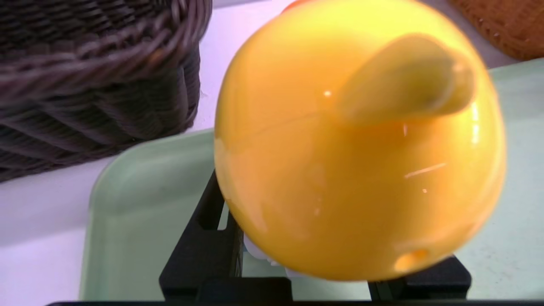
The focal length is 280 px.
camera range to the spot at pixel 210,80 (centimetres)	23.1
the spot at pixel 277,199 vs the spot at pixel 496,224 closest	spot at pixel 277,199
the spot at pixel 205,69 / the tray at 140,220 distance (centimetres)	13.8
